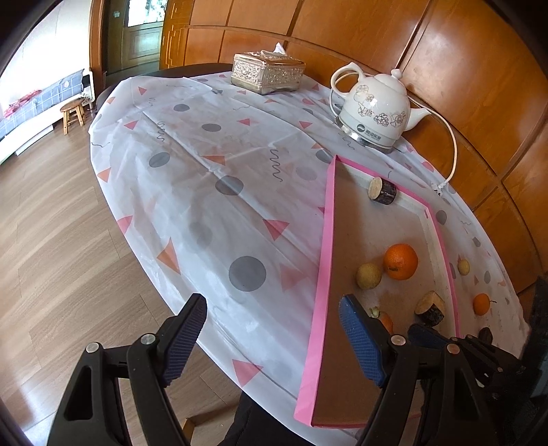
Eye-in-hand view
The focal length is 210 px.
Give the depth of point (278, 378) relative to the camera. Report lengths in cm. Number only.
14.5

Report the depth value at the tray at (325, 240). Report lengths in cm. Number only.
18.9

Hey, which is nearer the camera, point (270, 263) or point (414, 233)?
point (270, 263)

Depth reading at point (292, 181), in cm? Number only.
25.2

Camera distance of point (293, 266), in cm? Number only.
18.4

